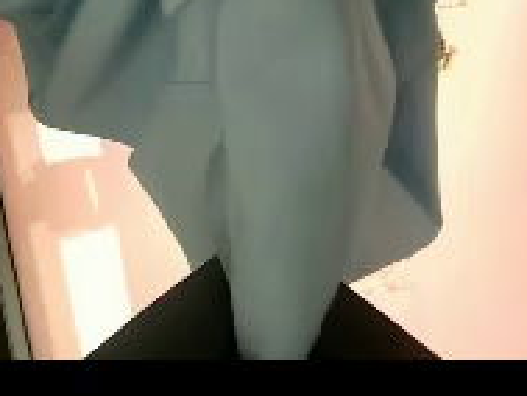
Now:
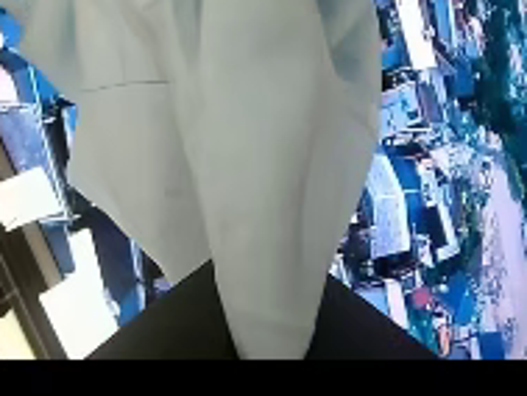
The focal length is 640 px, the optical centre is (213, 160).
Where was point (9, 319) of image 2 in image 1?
out of view
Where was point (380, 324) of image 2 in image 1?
on the gripper
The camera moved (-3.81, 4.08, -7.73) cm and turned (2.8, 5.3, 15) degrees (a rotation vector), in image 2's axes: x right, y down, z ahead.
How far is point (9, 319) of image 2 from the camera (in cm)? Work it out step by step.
Same point in image 1: out of view, so can't triangulate
Depth by eye ≈ 50.5 cm
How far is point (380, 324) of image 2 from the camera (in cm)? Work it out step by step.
Same point in image 1: it moves with the camera, so can't triangulate
Depth by eye ≈ 11.6 cm
